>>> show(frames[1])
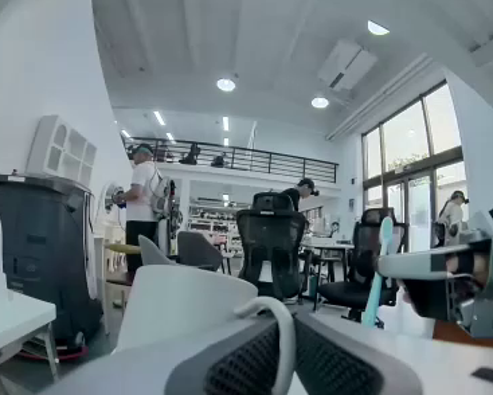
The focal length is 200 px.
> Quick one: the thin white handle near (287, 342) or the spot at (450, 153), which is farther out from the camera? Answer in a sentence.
The spot at (450, 153) sits farther back.
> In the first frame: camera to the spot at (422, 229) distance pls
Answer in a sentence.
It's roughly 332 cm from the lens.
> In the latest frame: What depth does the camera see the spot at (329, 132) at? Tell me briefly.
Close to 632 cm.
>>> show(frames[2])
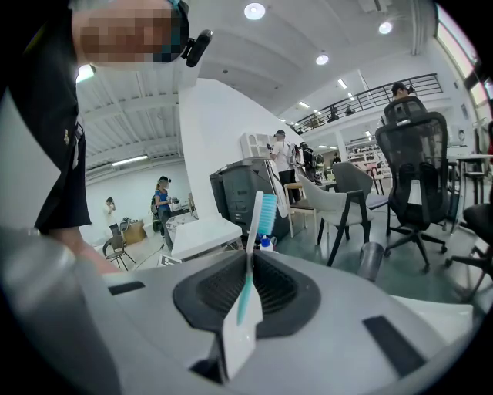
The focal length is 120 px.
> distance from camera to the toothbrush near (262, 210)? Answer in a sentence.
It's 11 cm away.
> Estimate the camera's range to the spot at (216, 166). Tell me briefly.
Looks like 229 cm.
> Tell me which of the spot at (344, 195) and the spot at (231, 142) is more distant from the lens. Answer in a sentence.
The spot at (231, 142) is further.
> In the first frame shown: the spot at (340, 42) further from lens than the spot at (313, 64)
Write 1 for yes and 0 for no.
0
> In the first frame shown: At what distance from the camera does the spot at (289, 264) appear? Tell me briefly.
Maybe 142 cm.
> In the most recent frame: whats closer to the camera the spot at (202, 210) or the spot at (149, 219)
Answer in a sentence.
That's the spot at (202, 210).
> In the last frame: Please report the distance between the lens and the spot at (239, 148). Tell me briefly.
260 cm.
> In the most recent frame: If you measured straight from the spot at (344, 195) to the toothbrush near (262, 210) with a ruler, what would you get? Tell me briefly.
Looks like 73 cm.
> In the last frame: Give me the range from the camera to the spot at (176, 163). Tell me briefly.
Roughly 400 cm from the viewpoint.
